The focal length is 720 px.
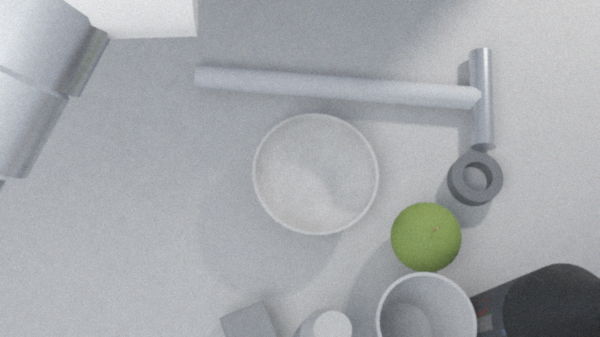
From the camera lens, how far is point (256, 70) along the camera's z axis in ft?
2.479

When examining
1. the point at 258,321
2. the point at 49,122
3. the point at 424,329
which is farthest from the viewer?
the point at 424,329

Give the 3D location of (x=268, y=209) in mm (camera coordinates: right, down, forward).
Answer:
(-30, 40, 696)

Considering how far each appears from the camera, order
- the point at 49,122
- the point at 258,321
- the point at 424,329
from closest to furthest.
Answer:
the point at 49,122 < the point at 258,321 < the point at 424,329

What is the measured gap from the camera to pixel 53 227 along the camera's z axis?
713mm

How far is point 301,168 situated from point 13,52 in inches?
18.19

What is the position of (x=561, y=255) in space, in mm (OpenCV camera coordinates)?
(272, 91, 746)

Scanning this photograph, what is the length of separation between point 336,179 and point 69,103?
0.291 metres

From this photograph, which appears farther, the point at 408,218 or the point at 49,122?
the point at 408,218

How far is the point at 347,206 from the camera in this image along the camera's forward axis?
0.732 metres

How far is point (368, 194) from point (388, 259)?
70 millimetres

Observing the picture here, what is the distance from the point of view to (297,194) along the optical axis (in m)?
0.739

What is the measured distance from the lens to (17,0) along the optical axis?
0.989ft

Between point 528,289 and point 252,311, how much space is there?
25.1 cm

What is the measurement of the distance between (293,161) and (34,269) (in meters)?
0.278

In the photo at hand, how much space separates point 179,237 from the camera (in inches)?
28.33

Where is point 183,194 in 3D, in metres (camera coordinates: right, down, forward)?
(-0.119, 0.026, 0.733)

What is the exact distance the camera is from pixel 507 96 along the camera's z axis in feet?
2.610

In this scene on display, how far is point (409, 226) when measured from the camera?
2.238 feet

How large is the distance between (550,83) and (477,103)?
10.3cm

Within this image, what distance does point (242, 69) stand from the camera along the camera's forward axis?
75.5 centimetres

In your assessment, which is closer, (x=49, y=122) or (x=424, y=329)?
(x=49, y=122)

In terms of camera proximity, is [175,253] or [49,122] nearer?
[49,122]
